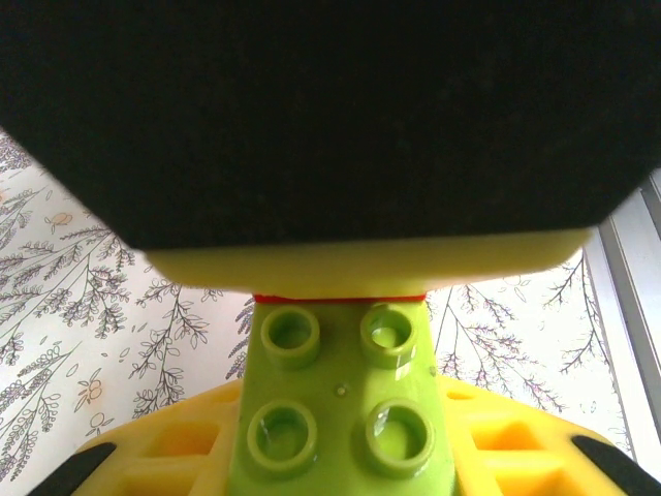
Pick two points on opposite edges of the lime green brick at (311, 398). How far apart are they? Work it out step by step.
True size ≈ 3.0 cm
Endpoints: (241, 398), (440, 398)
Size in the image = 440 - 241 = 199 px
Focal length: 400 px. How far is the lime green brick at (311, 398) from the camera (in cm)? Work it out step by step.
Depth = focal length * true size / size in the image = 400 * 3.0 / 199 = 6.0 cm
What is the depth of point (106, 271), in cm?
22.3
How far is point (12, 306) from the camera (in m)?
0.211
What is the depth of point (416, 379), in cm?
6.2
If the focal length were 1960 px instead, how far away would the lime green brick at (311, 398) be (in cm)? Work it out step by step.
Depth = focal length * true size / size in the image = 1960 * 3.0 / 199 = 29.5 cm
